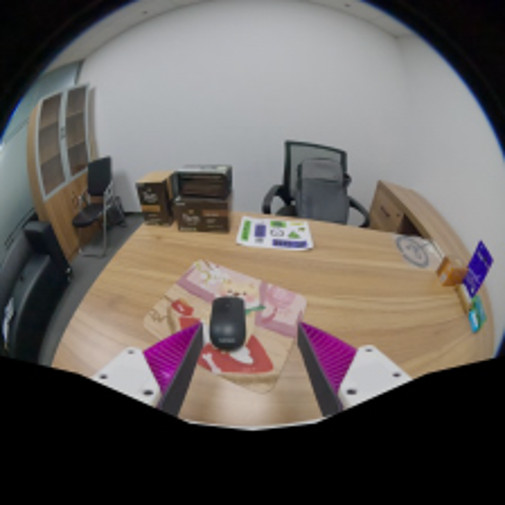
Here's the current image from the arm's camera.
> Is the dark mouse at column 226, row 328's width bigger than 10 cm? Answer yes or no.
No
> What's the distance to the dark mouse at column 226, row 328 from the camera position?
Looks like 11.3 in.
